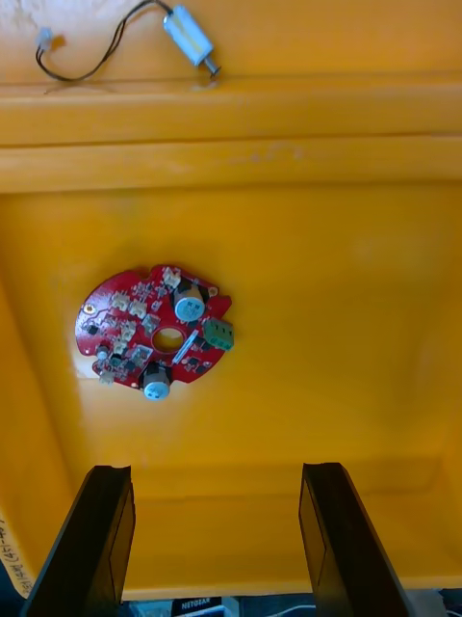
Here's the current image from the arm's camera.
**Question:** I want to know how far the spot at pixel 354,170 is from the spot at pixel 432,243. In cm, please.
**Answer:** 11.0 cm

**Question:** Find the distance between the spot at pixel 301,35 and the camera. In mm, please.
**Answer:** 166 mm

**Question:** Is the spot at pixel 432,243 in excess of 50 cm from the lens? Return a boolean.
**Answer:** false

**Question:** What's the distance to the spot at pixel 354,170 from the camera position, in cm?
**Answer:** 13.1 cm

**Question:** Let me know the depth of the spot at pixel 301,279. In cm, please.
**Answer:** 22.1 cm

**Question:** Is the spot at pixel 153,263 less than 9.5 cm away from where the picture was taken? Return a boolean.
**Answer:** false

